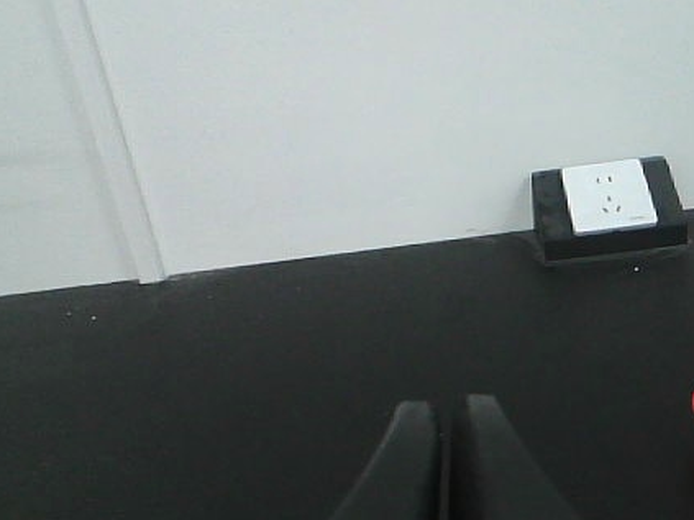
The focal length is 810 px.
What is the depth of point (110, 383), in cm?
71.4
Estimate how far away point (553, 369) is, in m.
0.65
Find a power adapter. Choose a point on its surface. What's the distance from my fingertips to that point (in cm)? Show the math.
Where the fingertips would meet: pixel (449, 452), depth ≈ 12.0 cm
Power adapter: pixel (614, 209), depth ≈ 83.2 cm
Forward = object depth − fingertip depth = 83.2 − 12.0 = 71.2 cm
Right of the fingertips ≈ 17.1 cm
Down from the fingertips ≈ -7.3 cm
Total distance = √(forward² + right² + down²) = √(71.2² + 17.1² + (-7.3)²) = 73.6 cm
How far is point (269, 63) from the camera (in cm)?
82.6
